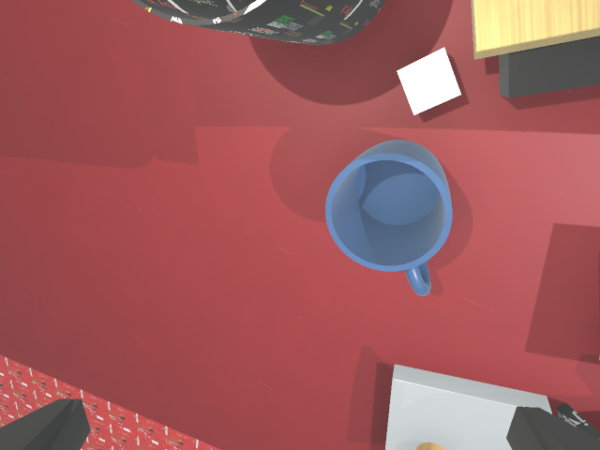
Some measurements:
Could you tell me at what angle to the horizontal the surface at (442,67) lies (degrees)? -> 0°
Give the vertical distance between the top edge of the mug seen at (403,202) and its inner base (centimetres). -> 7.3 cm
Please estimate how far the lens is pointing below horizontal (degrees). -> 62°
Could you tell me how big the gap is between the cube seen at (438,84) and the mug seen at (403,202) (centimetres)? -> 2.1 cm
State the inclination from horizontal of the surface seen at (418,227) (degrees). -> 86°
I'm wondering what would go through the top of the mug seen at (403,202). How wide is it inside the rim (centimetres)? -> 7.5 cm
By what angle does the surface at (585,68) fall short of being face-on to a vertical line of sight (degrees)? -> 0°
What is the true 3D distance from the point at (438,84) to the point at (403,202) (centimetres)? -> 10.0 cm
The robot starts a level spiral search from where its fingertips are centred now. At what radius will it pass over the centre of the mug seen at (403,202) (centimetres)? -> 0.8 cm
